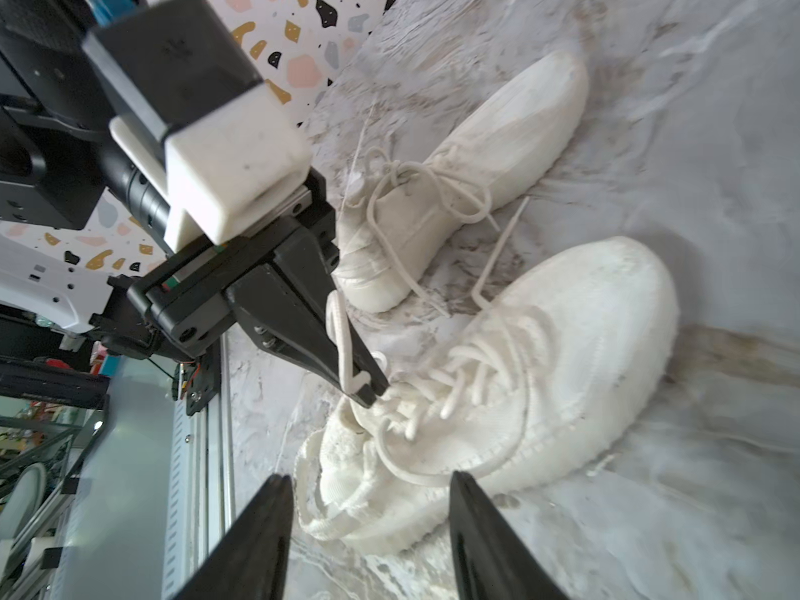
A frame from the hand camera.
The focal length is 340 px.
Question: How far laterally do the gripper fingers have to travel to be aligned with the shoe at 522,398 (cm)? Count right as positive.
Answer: 7.6

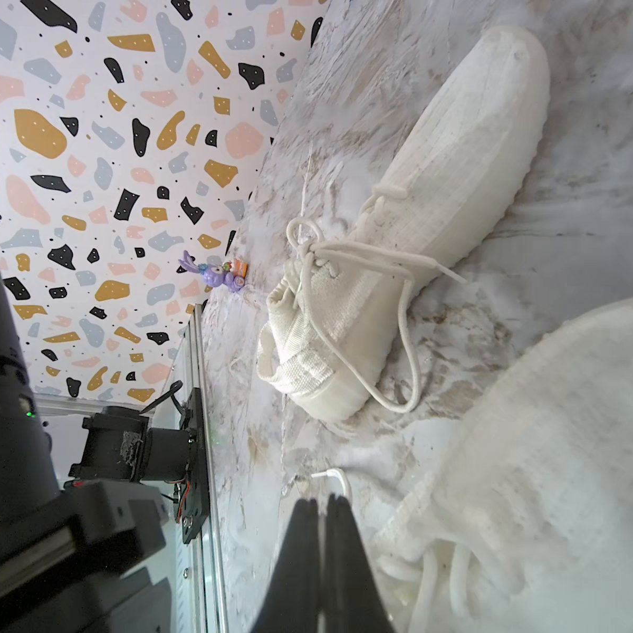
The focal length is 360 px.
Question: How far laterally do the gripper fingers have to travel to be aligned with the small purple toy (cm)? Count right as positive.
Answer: -14.1

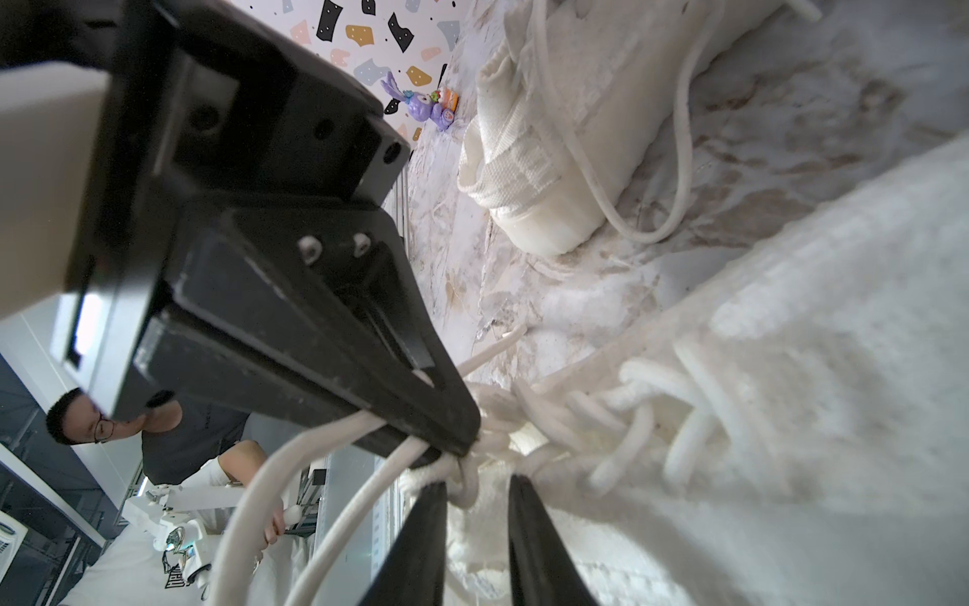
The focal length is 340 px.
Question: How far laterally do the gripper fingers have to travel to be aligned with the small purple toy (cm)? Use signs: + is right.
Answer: -5.6

